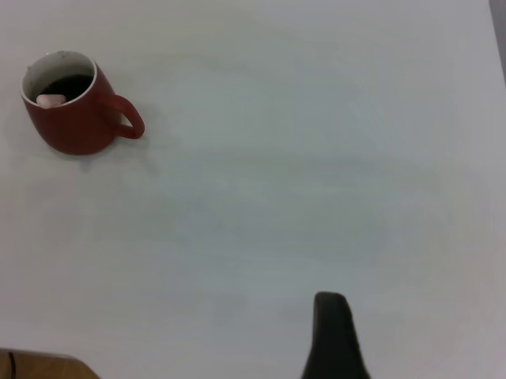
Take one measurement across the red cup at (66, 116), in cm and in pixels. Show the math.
True size ≈ 10.2 cm
Opposite edges: (42, 138), (108, 81)
Apparent size = √((108 − 42)² + (138 − 81)²) = 87 px
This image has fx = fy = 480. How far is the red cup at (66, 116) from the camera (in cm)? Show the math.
Distance from the camera = focal length × true size ÷ apparent size = 480 × 10.2 ÷ 87 = 56.3 cm
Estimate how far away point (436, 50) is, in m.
0.651
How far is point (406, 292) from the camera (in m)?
0.492
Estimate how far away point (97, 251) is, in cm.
51.4
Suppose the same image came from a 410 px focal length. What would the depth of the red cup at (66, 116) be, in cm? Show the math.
Distance from the camera = focal length × true size ÷ apparent size = 410 × 10.2 ÷ 87 = 48.1 cm
